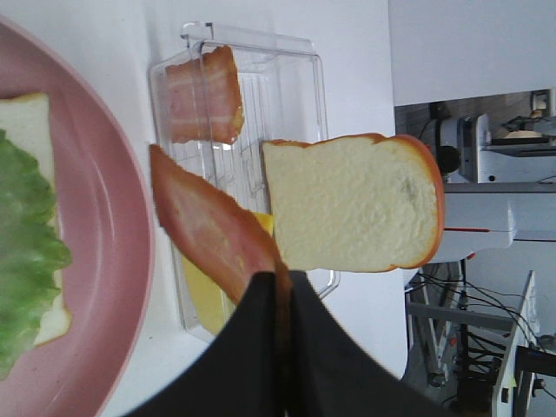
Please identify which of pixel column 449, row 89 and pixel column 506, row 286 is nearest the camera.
pixel column 449, row 89
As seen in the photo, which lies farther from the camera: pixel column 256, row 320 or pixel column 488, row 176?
pixel column 488, row 176
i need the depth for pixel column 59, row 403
20.6cm
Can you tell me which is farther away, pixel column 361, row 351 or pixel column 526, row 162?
pixel column 526, row 162
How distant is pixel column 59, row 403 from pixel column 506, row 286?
332.1cm
